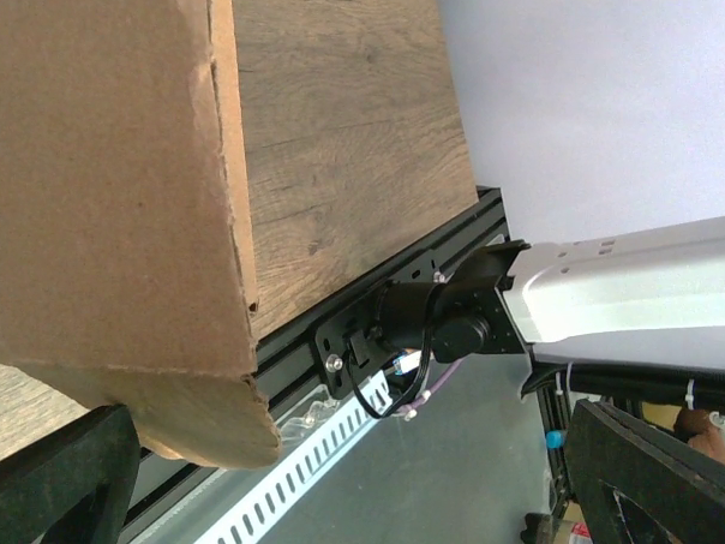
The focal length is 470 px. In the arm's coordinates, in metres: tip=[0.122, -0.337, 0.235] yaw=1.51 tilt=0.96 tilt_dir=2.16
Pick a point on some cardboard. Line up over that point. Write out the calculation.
Cardboard: pixel (108, 279)
Spot straight below the gripper: (29, 353)
Gap right in the picture ≈ -0.042 m (measured parallel to the ground, though from here the point appears right of the landing spot)
Gap up in the picture ≈ 0.031 m
Picture right, in the arm's axes = (cos(yaw), sin(yaw)) = (cos(1.51), sin(1.51)) = (0.061, 0.998)
Picture up, in the arm's axes = (-sin(yaw), cos(yaw)) = (-0.998, 0.061)
Move = gap right × picture right + gap up × picture up = -0.042 × (0.061, 0.998) + 0.031 × (-0.998, 0.061) = (-0.034, -0.040) m
New position = tip + move = (0.122, -0.337) + (-0.034, -0.040) = (0.088, -0.377) m
Distance to move = √((-0.034)² + (-0.040)²) = 0.052 m
Lined up already (within 0.02 m)? 0.052 ≥ 0.02, so no
